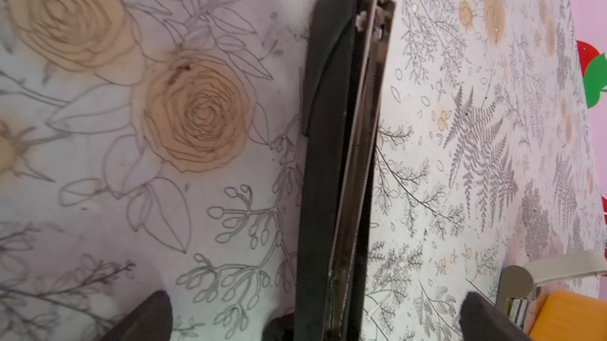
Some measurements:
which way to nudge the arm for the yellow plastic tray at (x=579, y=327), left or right right
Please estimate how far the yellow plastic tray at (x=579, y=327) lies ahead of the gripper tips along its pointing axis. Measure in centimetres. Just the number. 13.7
